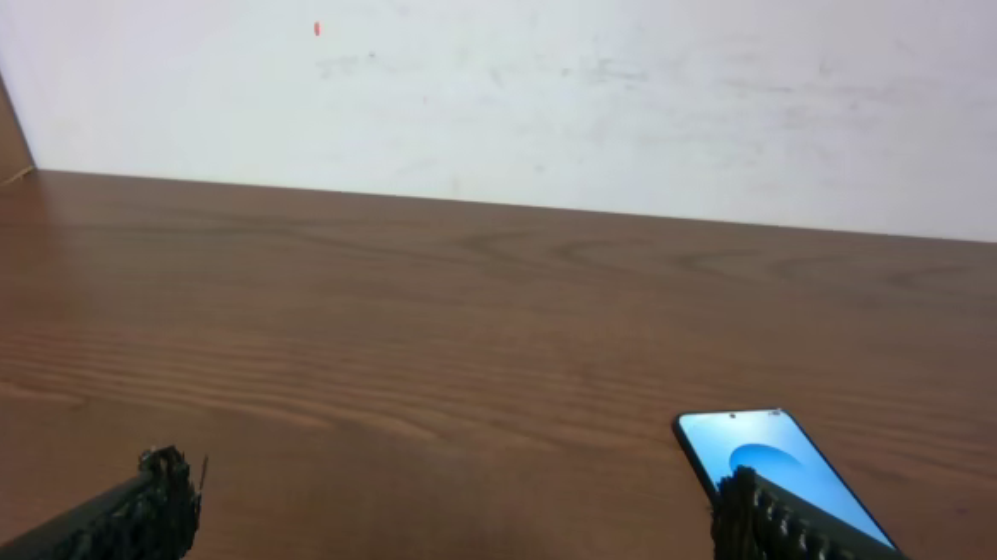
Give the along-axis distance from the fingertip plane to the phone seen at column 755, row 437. ~18.3 cm
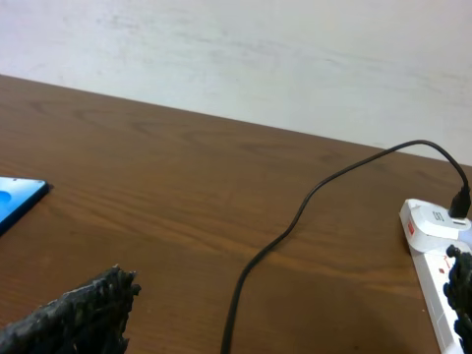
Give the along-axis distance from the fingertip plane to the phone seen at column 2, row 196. ~22.6 cm
